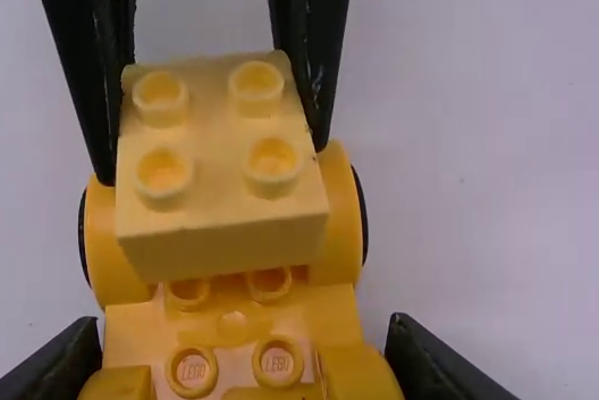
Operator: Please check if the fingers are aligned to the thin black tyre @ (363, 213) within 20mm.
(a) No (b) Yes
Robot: (a) No
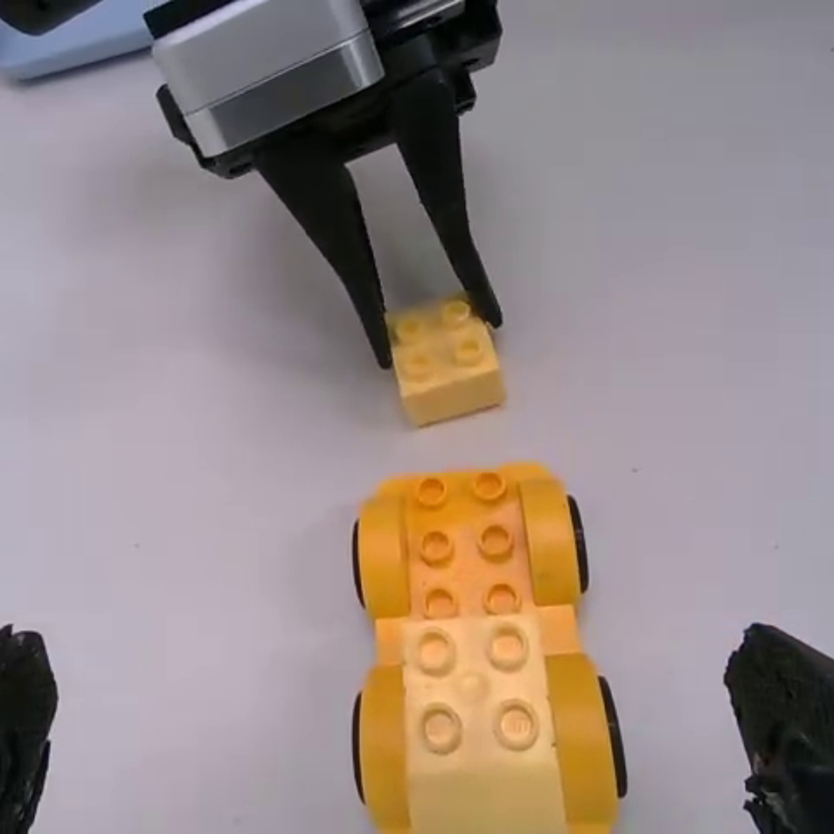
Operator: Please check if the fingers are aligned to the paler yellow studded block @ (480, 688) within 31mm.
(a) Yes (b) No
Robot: (b) No
